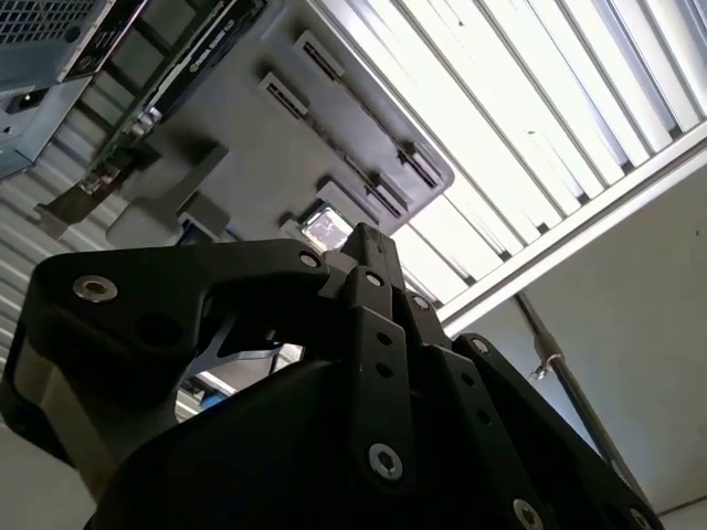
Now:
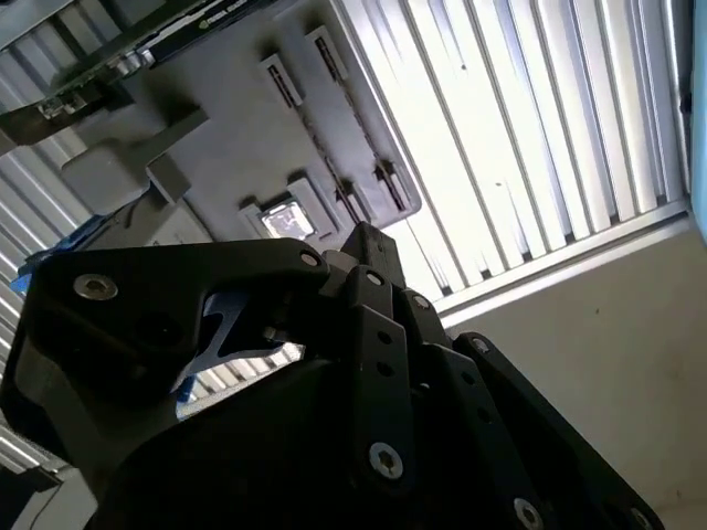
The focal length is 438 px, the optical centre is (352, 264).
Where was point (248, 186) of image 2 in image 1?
[281, 203]
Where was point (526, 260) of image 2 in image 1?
[583, 202]
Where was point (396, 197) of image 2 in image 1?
[424, 175]
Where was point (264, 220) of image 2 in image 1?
[304, 231]
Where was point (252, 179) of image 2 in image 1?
[284, 196]
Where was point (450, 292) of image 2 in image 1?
[509, 256]
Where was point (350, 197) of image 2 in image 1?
[379, 188]
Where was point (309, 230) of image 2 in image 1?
[349, 230]
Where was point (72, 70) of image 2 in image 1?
[102, 144]
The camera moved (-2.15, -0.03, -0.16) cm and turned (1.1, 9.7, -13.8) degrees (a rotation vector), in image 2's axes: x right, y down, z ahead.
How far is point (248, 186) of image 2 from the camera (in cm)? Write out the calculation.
Match in image 1: (281, 203)
Lens distortion: small
Without the rotation = (281, 203) rotated by (-1.1, -9.7, 13.8) degrees = (220, 184)
Disparity in x = 220 - 248 = -28 px
Pixels from centre = 220 - 352 = -132 px
Depth = (focal length × move right - pixels from centre × move ahead) / disparity = (438 × (-2.15) - (-132) × (-0.16)) / (-28) = (-941.7 - 21.12) / (-28) = -962.82 / (-28) = 34.4 cm
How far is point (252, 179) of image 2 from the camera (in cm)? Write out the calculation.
Match in image 1: (284, 196)
Lens distortion: small
Without the rotation = (284, 196) rotated by (-1.1, -9.7, 13.8) degrees = (225, 178)
Disparity in x = 225 - 252 = -27 px
Pixels from centre = 225 - 352 = -127 px
Depth = (focal length × move right - pixels from centre × move ahead) / disparity = (438 × (-2.15) - (-127) × (-0.16)) / (-27) = (-941.7 - 20.32) / (-27) = -962.02 / (-27) = 35.6 cm
